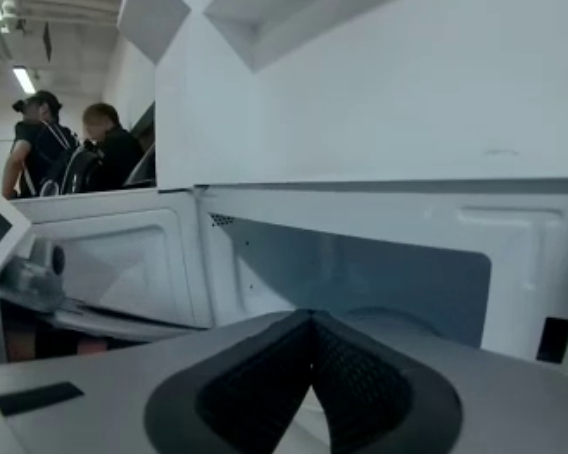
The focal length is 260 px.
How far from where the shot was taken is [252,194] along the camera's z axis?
216 mm

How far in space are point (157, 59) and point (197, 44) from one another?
1.215 ft

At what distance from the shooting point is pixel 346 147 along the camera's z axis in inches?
18.53

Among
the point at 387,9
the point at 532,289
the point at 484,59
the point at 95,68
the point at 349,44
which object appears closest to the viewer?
the point at 532,289

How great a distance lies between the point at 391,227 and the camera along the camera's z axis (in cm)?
12.4

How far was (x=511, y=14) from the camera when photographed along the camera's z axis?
198mm

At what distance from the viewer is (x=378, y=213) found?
12.7 centimetres

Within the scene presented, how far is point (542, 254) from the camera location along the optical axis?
71 millimetres

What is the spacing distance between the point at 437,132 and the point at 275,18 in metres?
0.536

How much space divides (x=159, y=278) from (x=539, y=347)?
316mm

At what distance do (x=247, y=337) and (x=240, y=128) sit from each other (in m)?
0.659

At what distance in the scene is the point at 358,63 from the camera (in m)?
0.408

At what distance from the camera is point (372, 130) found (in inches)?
16.51

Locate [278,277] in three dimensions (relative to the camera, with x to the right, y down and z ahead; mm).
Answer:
(-8, 76, 400)

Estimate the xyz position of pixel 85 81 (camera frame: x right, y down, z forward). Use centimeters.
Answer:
(-375.4, -245.3, 379.4)

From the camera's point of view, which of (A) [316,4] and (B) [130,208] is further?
(A) [316,4]

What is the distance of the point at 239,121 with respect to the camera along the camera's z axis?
2.179 ft

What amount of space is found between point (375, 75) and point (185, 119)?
0.469 metres

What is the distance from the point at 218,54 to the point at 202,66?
0.197 feet

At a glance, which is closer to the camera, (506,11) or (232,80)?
(506,11)

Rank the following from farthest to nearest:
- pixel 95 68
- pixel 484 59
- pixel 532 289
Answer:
pixel 95 68
pixel 484 59
pixel 532 289

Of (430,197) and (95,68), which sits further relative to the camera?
(95,68)

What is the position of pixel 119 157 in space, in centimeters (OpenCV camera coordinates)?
(-109.6, -41.7, 157.0)
